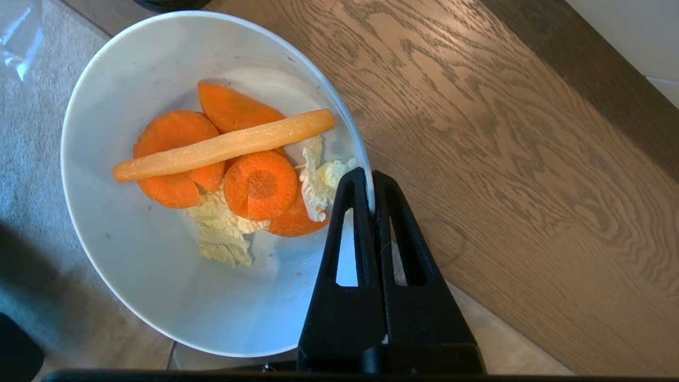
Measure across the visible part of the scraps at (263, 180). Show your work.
Physical size ≈ 7.6 cm
Endpoints: (181, 110), (319, 229)
Apparent size = √((319 - 181)² + (229 - 110)²) = 182 px
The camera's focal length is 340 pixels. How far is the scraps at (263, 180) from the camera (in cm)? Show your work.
Distance = focal length · physical size / apparent size = 340 · 7.6 / 182 = 14.2 cm
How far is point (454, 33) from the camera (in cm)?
55.6
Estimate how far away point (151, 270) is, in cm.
14.6
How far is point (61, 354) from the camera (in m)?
1.04
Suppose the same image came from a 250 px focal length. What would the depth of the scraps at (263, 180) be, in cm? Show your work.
Distance = focal length · physical size / apparent size = 250 · 7.6 / 182 = 10.4 cm
